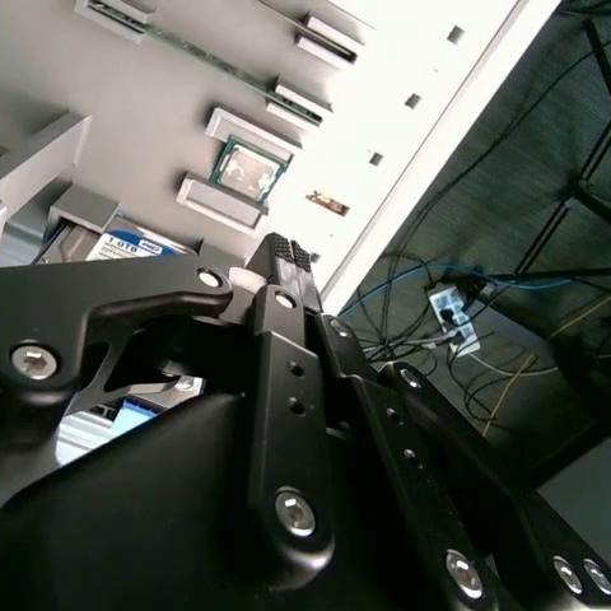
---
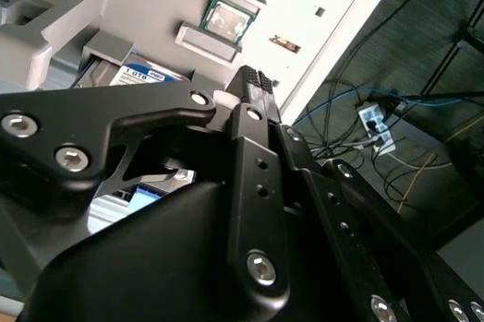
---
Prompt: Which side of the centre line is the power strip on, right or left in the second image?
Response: Right

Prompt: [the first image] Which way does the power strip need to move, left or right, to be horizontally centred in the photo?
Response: Left

